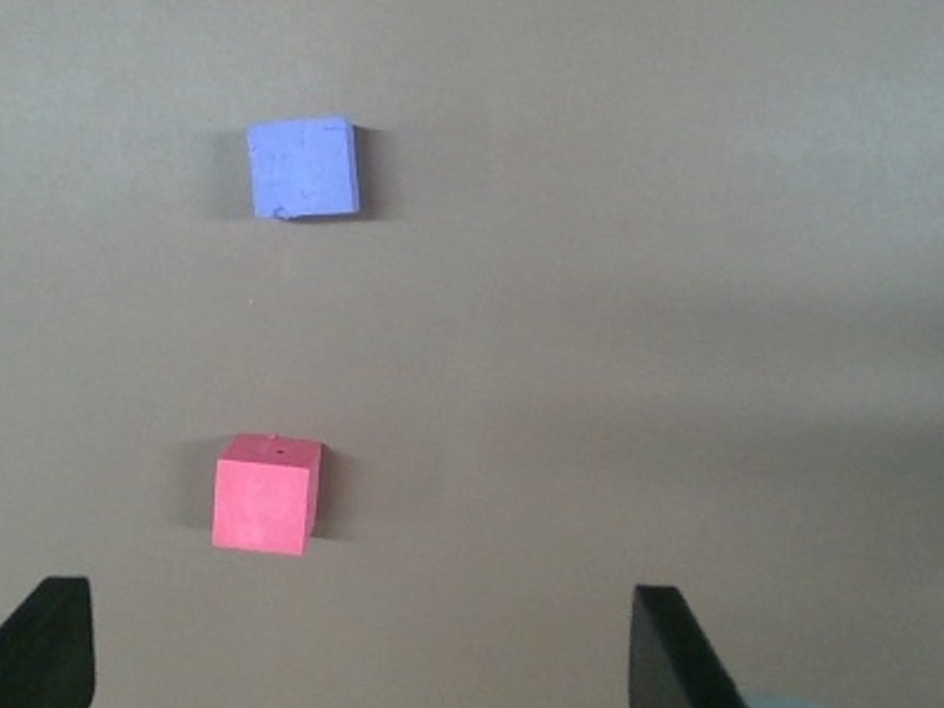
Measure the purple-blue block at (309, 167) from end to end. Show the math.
Real size ≈ 6.4 cm
Endpoints: (252, 172), (356, 164)
Size in the image = √((356 - 252)² + (172 - 164)²) = 104 px
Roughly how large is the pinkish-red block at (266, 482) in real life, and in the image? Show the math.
Real size ≈ 8.0 cm
Endpoints: (258, 551), (273, 434)
Size in the image = √((273 - 258)² + (551 - 434)²) = 118 px
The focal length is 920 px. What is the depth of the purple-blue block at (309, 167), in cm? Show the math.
Depth = focal length × real size / size in the image = 920 × 6.4 / 104 = 56.6 cm
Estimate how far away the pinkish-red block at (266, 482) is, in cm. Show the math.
Depth = focal length × real size / size in the image = 920 × 8.0 / 118 = 62.4 cm
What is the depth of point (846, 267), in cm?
62.4
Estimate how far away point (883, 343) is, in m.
0.629
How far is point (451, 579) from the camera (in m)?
0.650
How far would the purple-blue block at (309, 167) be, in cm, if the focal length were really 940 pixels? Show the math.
Depth = focal length × real size / size in the image = 940 × 6.4 / 104 = 57.8 cm
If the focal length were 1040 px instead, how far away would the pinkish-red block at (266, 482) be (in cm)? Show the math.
Depth = focal length × real size / size in the image = 1040 × 8.0 / 118 = 70.5 cm
